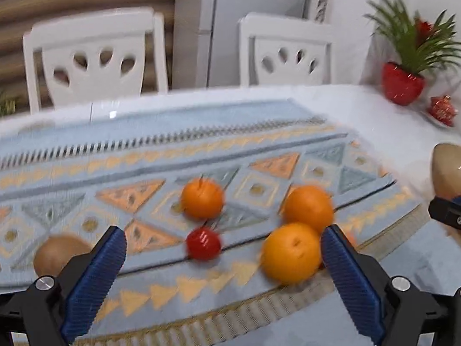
Q1. For this image, determine the depth of the small red fruit at x=203, y=242.
A1. roughly 23.3 centimeters

Q2. Would a 2 centimeters slot accommodate the small red fruit at x=203, y=242 widthwise?
A2. no

